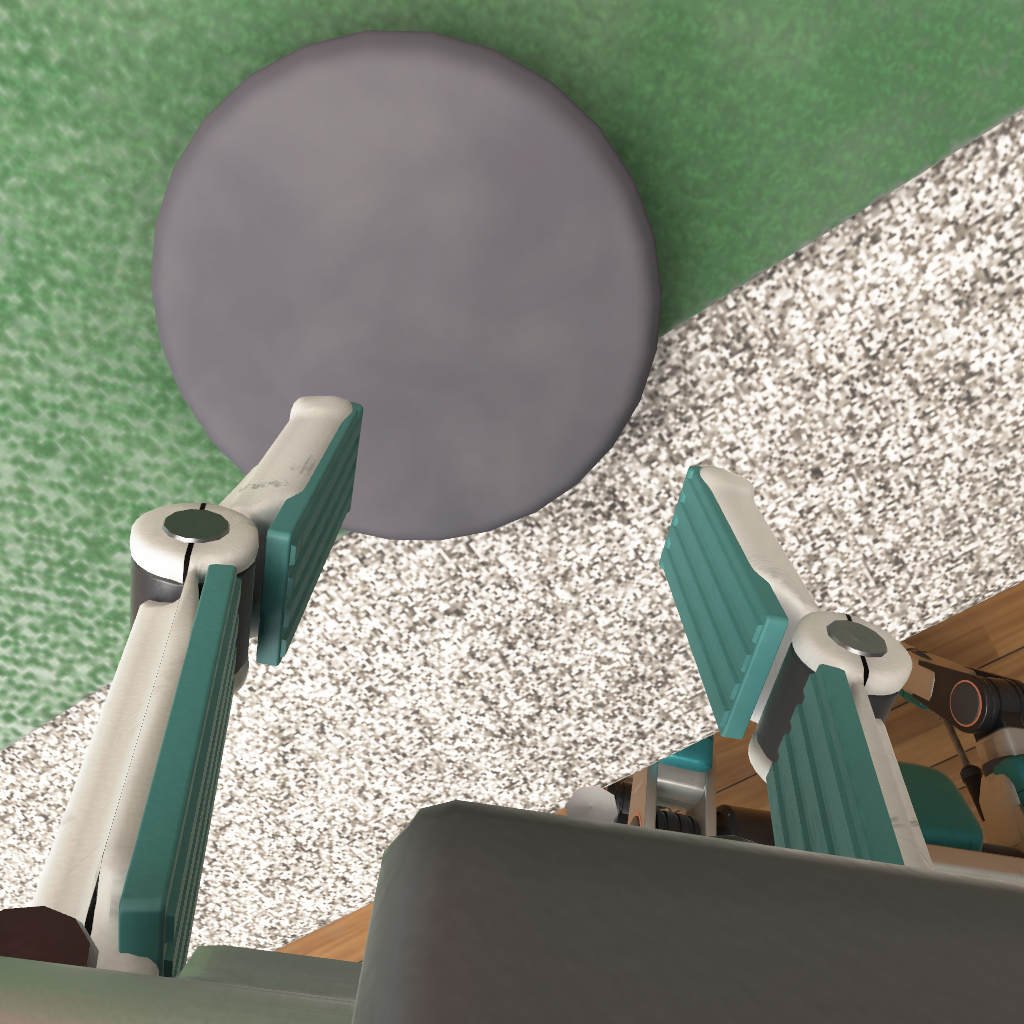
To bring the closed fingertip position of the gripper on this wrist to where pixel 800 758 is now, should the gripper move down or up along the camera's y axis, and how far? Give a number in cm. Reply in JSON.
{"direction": "down", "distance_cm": 3.1}

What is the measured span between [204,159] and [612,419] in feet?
0.439

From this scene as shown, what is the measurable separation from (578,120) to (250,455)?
13.6cm

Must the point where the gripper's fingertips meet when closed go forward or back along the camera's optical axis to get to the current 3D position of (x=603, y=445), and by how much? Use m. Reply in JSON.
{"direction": "forward", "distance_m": 0.101}

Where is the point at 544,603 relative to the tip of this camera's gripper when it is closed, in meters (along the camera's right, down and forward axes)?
(0.012, 0.033, 0.175)

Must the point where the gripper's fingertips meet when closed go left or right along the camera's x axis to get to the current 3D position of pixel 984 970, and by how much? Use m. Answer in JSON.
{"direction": "right", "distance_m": 0.017}

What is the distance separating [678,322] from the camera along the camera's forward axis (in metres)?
0.290

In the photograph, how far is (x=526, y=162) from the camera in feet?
0.774

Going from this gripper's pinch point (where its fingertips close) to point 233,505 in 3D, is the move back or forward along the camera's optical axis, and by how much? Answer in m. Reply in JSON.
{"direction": "back", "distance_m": 0.039}

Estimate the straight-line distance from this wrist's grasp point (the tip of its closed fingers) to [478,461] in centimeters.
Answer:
10.4

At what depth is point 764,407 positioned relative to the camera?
1.023 ft

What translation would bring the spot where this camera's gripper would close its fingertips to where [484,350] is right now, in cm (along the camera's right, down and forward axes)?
(-0.9, -4.9, 8.6)

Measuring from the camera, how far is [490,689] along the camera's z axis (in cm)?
36.6

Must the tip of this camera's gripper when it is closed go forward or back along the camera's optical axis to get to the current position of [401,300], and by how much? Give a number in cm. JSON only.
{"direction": "forward", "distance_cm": 7.9}

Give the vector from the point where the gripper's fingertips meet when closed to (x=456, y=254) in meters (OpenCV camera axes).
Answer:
(-0.016, -0.073, 0.074)

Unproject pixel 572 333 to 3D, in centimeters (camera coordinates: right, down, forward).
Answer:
(1.7, -5.1, 25.6)

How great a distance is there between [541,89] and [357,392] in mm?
97

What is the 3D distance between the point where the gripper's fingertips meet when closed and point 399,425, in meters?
0.106

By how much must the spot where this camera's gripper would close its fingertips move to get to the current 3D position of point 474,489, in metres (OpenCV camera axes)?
(-0.013, -0.009, 0.106)

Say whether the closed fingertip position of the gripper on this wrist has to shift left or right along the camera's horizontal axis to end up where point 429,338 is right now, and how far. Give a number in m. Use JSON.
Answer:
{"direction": "left", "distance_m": 0.025}
